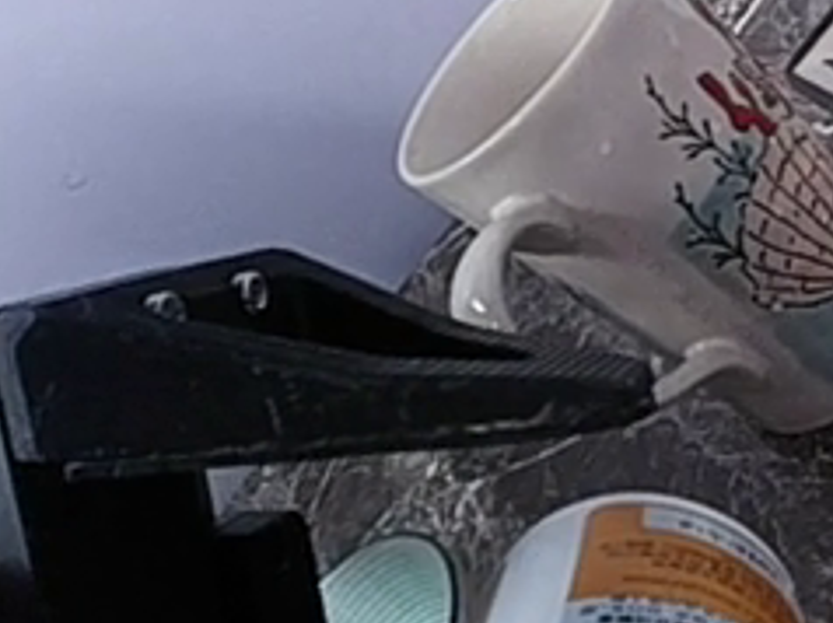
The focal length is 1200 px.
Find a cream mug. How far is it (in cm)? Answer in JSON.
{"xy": [614, 145], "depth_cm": 27.2}
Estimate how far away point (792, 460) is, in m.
0.341
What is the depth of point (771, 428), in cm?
34.7
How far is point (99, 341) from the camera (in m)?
0.149
